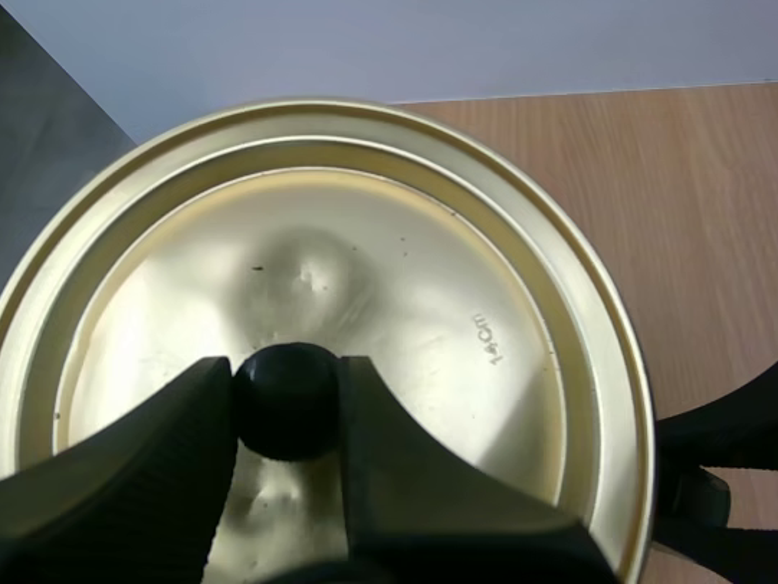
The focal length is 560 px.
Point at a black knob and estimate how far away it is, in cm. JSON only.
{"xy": [286, 393], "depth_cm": 11.3}
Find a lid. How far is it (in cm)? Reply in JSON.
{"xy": [351, 227], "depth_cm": 15.7}
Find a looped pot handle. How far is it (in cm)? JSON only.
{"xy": [747, 429], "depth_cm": 17.3}
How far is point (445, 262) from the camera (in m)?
0.15
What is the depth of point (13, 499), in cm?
6.3
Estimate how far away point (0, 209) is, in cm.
171.8
